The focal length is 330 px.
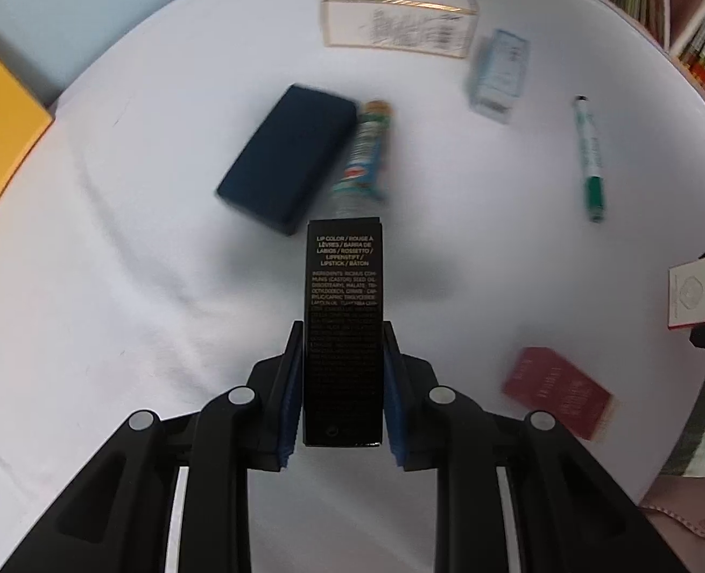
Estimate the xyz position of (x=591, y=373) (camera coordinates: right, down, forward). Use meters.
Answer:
(0.146, 0.056, 0.159)

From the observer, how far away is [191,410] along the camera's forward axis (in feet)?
0.527

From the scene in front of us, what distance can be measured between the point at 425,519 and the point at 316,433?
0.111 meters

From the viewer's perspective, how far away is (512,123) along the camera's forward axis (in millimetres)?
190

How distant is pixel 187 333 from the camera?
0.552 feet

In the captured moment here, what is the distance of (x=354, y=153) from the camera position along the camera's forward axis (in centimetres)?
16.3

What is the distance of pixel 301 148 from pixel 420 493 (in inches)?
7.75

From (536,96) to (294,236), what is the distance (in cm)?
21.0

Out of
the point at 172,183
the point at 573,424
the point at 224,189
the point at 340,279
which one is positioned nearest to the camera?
the point at 340,279

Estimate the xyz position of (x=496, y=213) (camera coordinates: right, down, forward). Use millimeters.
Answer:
(85, -41, 178)

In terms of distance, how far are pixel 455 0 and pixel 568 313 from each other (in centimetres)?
22.1

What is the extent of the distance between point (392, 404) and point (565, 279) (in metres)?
0.150

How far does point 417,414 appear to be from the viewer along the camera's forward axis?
74 mm

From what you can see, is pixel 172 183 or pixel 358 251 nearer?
pixel 358 251

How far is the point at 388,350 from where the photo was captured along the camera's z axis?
0.320 feet

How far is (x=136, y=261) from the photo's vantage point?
0.177 meters

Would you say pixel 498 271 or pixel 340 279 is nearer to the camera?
pixel 340 279

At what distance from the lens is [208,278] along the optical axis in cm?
17.4

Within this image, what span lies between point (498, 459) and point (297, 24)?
1.017ft

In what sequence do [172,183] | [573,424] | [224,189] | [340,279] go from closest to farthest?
[340,279] → [573,424] → [224,189] → [172,183]

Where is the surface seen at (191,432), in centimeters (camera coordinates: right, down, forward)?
(-3.9, 3.7, 6.9)

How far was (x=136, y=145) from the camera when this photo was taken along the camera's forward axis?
7.64 inches

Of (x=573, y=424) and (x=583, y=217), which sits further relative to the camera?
(x=583, y=217)
